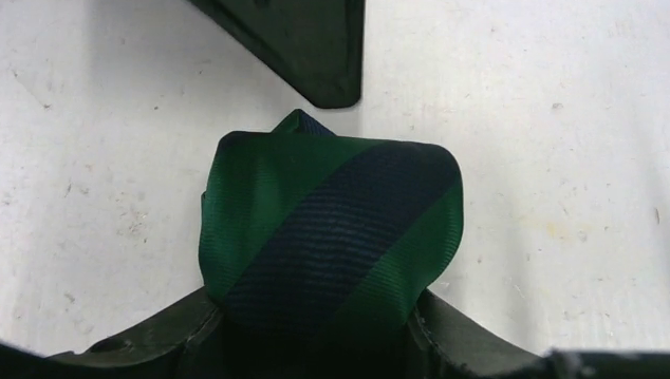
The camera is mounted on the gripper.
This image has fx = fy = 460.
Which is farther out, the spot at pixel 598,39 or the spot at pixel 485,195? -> The spot at pixel 598,39.
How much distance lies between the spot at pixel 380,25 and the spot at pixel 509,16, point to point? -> About 0.057 meters.
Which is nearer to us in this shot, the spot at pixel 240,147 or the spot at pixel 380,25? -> The spot at pixel 240,147.
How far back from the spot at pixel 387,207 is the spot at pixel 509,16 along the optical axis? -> About 0.106 meters.
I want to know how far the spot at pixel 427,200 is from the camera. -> About 0.096 meters.
